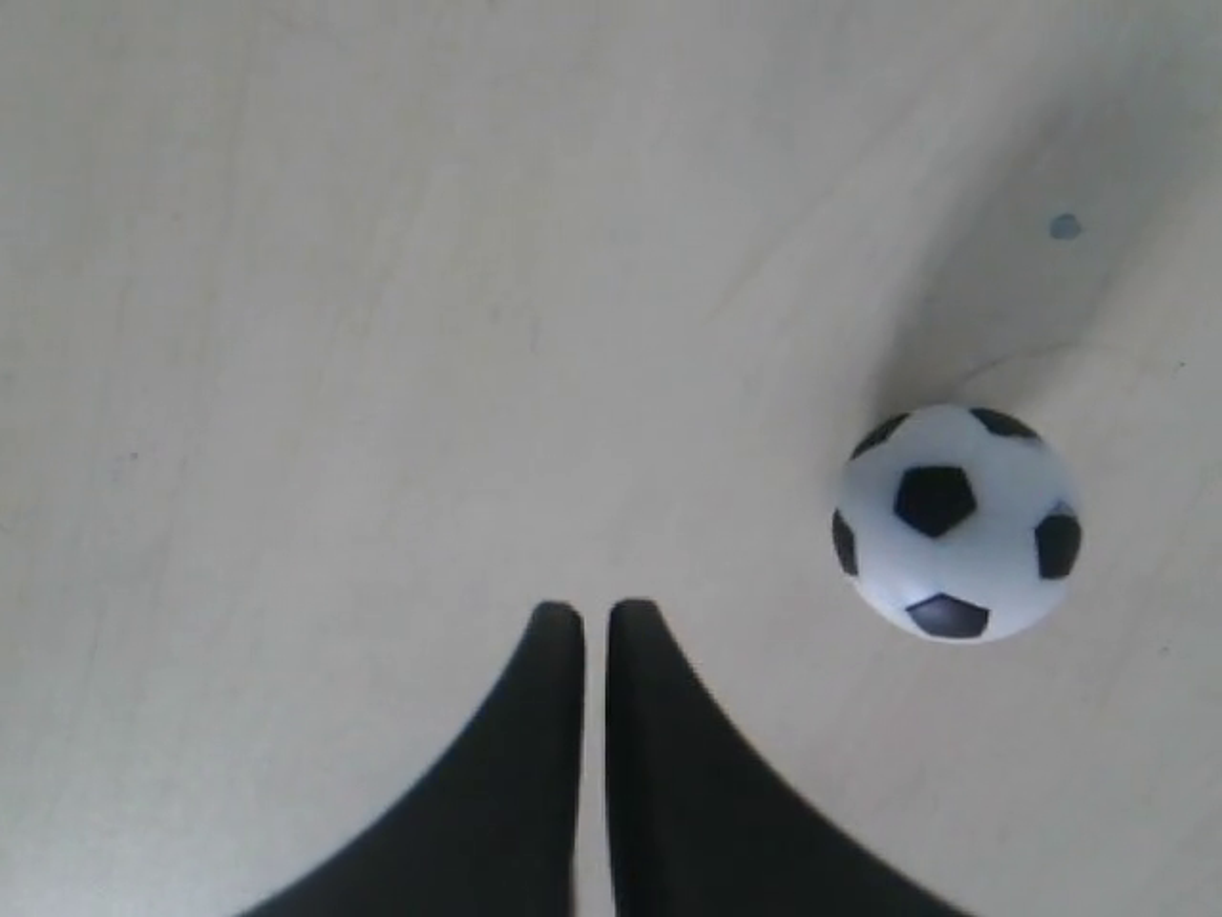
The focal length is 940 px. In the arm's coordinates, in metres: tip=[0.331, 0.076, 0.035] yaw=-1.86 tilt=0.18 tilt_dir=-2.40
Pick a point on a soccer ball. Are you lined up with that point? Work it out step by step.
Soccer ball: at (957, 530)
Where the gripper would land: (565, 508)
Error right in the picture ≈ 0.048 m
Error up in the picture ≈ 0.014 m (as if seen from straight overhead; perspective puts the point's pixel below the landing spot)
Picture right, in the arm's axes = (cos(yaw), sin(yaw)) = (cos(-1.86), sin(-1.86)) = (-0.285, -0.958)
Picture up, in the arm's axes = (-sin(yaw), cos(yaw)) = (0.958, -0.285)
Move = error right * picture right + error up * picture up = 0.048 * (-0.285, -0.958) + 0.014 * (0.958, -0.285) = (0.000, -0.050) m
Goal = tip + move = (0.331, 0.076) + (0.000, -0.050) = (0.331, 0.026) m
Distance to move = sqrt(0.000^2 + (-0.050)^2) = 0.050 m
Lined up (within 0.02 m)? 0.050 >= 0.02, so no
